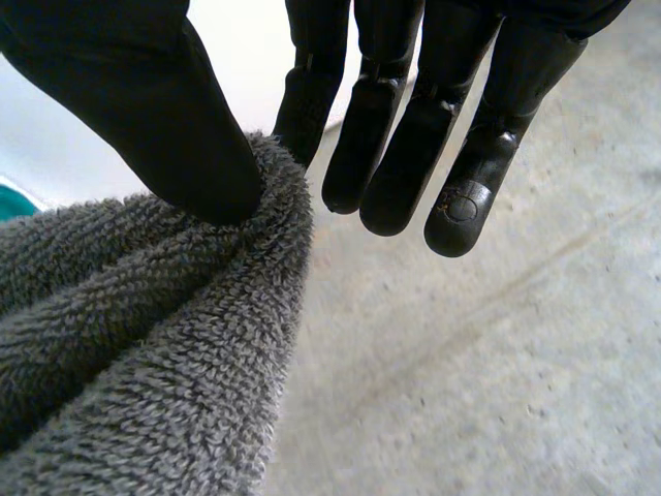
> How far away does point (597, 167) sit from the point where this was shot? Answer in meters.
~0.821 m.
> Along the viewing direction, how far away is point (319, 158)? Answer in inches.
~39.1 in.
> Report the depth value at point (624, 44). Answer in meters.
~0.954 m.
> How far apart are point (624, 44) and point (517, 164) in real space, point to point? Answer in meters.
~0.433 m.
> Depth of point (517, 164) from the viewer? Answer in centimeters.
~86.4 cm.
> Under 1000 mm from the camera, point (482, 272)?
Yes.
